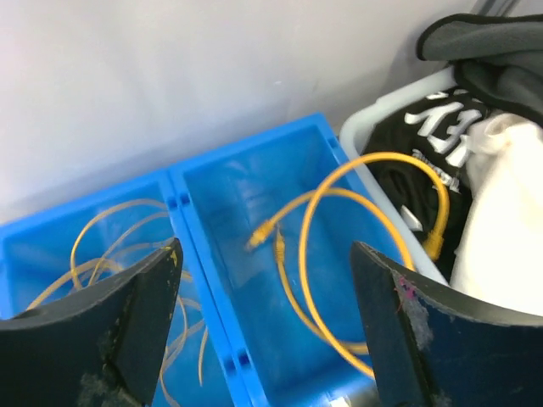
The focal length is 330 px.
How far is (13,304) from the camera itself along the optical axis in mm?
249

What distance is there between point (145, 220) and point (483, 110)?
1.076 feet

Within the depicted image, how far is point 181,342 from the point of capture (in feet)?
1.104

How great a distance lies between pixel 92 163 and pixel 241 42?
17.2cm

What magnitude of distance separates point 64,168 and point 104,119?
0.067 m

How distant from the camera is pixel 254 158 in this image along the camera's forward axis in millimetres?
321

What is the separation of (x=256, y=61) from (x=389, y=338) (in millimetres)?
256

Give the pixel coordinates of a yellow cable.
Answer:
(306, 225)

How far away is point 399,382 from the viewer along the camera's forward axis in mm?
96

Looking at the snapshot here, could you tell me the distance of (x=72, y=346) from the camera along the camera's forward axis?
0.067m

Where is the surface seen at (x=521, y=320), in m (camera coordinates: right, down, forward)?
(0.049, 0.022, 0.064)

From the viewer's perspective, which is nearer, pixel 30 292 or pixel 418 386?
pixel 418 386

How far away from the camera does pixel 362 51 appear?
1.135 feet

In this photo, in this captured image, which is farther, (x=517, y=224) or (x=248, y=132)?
(x=248, y=132)

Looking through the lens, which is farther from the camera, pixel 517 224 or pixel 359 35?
pixel 359 35

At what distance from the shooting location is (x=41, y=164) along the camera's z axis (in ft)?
0.905

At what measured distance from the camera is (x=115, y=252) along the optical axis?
0.353 m

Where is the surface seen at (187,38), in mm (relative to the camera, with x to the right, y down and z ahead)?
(-60, -121, 240)
